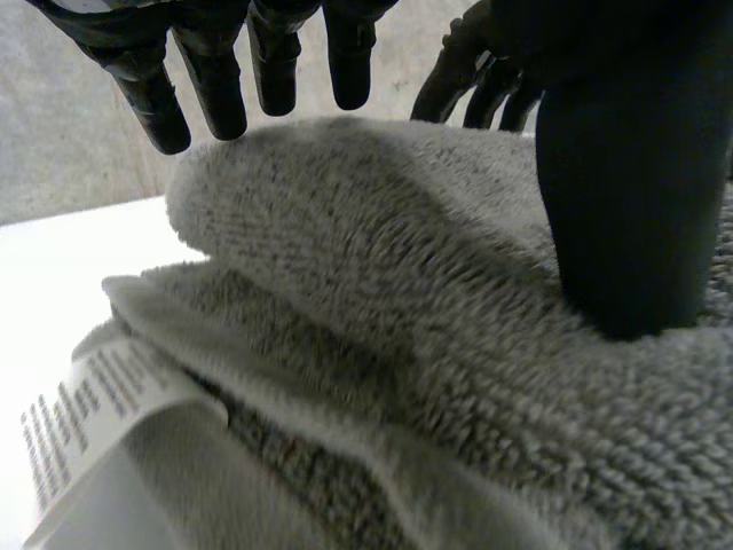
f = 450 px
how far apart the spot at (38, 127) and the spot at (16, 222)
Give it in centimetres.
11.3

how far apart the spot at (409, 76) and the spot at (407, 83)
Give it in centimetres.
1.2

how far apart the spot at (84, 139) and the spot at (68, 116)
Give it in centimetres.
2.8

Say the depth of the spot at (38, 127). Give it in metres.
0.508

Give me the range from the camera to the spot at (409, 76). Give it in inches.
29.6

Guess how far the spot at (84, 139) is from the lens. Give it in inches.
21.0

